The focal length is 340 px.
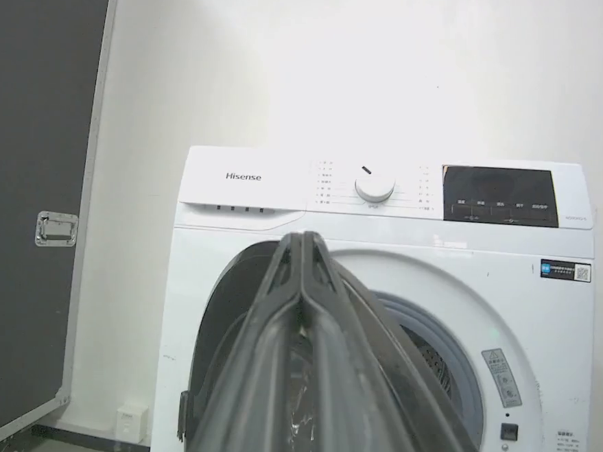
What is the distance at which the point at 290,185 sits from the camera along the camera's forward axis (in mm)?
495

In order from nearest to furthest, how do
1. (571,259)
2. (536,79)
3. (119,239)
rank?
(571,259), (536,79), (119,239)

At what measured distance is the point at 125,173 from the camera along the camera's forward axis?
1.128 meters

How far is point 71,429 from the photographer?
1092 mm

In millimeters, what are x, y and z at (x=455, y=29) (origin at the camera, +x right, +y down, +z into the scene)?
(468, -597, 1007)

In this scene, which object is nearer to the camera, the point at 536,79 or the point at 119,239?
the point at 536,79

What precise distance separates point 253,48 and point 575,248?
1037 millimetres

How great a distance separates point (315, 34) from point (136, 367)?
1213 millimetres

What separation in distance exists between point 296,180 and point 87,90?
97.3 centimetres

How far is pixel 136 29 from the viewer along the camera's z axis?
1.162 m

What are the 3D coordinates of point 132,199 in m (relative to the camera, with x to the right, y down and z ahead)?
(-0.559, -0.089, 1.118)

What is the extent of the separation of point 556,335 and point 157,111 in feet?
3.940

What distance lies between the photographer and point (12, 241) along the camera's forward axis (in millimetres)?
867

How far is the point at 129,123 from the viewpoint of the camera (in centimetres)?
113.9

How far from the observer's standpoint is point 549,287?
1.397 feet

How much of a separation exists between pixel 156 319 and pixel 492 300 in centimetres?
97.8

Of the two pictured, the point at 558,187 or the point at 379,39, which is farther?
the point at 379,39

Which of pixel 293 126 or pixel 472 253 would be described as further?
pixel 293 126

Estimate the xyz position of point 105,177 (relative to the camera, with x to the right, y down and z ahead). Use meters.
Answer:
(-0.659, -0.165, 1.139)

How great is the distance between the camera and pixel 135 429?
1.051m

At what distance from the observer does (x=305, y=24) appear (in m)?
1.074

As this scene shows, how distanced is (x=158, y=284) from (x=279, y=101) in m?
0.696

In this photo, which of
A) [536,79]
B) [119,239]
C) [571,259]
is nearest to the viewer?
[571,259]
